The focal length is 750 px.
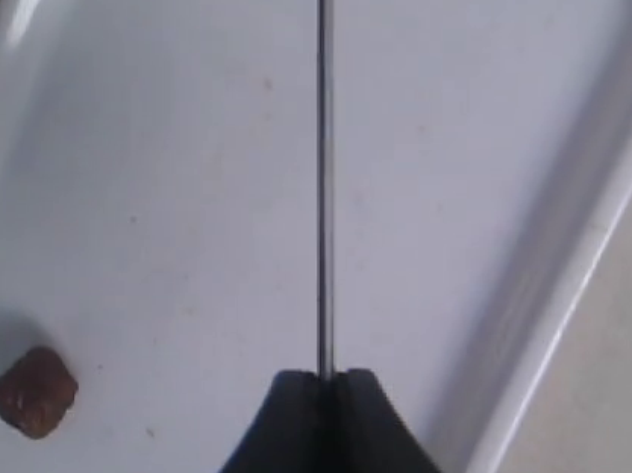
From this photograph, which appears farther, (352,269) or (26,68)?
(26,68)

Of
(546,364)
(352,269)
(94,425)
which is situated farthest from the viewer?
(94,425)

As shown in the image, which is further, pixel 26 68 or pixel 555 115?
pixel 26 68

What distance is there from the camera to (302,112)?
214 mm

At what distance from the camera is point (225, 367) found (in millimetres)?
220

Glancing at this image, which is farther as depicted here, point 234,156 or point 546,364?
point 234,156

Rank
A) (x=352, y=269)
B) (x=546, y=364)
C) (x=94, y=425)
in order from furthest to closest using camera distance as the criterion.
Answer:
1. (x=94, y=425)
2. (x=352, y=269)
3. (x=546, y=364)

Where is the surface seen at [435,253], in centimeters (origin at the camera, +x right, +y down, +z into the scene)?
(3.2, 0.5, 20.1)

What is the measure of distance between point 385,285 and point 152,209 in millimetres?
76

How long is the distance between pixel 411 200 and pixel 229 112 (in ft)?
0.20

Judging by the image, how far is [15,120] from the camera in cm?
24.5

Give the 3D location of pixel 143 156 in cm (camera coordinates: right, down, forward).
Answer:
(-5.3, -2.5, 23.1)

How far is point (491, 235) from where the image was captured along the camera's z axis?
0.20 meters

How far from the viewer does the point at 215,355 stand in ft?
0.72

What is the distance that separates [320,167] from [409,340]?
0.05 m

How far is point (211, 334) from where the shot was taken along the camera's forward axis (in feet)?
0.73

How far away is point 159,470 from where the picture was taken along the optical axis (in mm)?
226

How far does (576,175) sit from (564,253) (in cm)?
2.0

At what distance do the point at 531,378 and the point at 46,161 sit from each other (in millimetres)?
162

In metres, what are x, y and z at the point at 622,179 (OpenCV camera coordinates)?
(0.074, -0.014, 0.180)

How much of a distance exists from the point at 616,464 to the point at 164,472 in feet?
0.41

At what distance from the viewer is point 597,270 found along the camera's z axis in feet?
0.62

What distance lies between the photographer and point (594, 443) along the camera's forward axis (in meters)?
0.19
